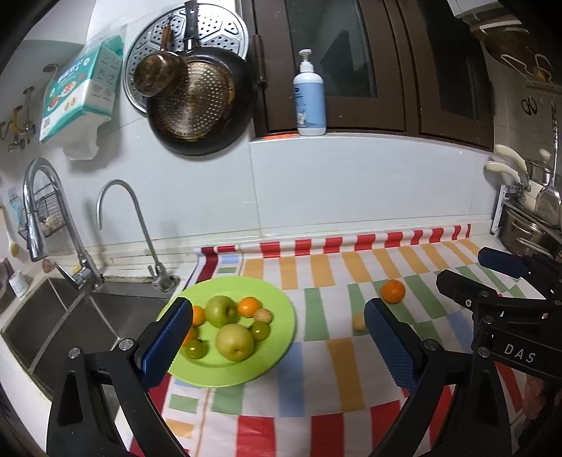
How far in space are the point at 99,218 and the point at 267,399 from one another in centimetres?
32.9

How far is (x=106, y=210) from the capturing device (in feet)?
1.463

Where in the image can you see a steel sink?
(70, 316)

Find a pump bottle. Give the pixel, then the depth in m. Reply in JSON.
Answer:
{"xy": [309, 98], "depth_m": 0.345}

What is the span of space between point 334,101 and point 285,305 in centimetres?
43.0

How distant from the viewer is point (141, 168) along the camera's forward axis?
1.311 feet

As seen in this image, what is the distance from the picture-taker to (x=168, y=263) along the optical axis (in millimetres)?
492

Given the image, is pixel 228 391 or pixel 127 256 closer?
pixel 228 391

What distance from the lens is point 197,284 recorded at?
37.3 cm

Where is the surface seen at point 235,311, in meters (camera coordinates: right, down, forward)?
(-0.063, 0.107, 0.300)

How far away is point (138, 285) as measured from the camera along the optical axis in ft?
1.445

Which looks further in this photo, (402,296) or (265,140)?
(265,140)

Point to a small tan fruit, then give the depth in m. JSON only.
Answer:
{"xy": [359, 321], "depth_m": 0.271}

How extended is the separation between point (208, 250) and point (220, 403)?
33.2 centimetres

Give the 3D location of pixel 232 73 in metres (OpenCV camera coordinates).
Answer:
(-0.078, -0.279, 0.280)

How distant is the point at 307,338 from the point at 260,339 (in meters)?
0.067

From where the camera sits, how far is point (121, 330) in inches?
12.55

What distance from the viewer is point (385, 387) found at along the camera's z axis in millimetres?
188

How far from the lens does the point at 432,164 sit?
38.3 centimetres

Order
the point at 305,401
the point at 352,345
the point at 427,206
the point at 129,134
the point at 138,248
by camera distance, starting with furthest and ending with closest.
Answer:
the point at 138,248
the point at 427,206
the point at 129,134
the point at 352,345
the point at 305,401

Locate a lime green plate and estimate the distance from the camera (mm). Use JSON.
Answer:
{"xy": [281, 327], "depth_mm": 284}
